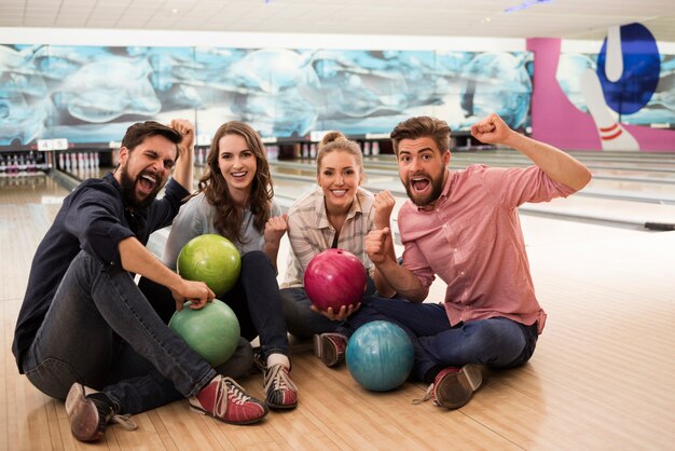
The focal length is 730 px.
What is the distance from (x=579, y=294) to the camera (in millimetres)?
2887

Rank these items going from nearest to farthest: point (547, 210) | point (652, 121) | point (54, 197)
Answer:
1. point (547, 210)
2. point (54, 197)
3. point (652, 121)

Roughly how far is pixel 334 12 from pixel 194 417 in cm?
812

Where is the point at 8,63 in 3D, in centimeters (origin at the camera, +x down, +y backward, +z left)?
(-214, -967, 434)

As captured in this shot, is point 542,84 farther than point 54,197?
Yes

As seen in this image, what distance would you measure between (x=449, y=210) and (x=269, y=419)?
0.74 m

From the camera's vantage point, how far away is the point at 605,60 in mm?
12148

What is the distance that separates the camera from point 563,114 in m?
13.0

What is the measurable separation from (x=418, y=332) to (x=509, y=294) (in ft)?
0.95

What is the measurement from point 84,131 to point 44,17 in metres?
1.89

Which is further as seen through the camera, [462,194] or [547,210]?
[547,210]

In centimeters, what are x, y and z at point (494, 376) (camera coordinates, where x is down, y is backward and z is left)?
(41, -201, -43)

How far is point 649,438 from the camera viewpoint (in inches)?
62.2

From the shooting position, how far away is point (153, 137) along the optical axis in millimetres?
1876

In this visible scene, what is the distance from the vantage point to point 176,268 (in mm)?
2330

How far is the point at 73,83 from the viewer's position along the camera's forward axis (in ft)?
33.2

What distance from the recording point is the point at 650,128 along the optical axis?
11375 mm

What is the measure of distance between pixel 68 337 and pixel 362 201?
1.03 m

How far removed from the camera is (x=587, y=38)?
12656 millimetres

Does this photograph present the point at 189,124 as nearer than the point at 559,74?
Yes

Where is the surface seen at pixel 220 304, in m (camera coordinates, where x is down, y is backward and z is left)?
(0.21, -1.93, 0.31)

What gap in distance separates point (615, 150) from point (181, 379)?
11.2m

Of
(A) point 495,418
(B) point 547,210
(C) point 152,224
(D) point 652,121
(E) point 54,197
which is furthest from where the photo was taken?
(D) point 652,121
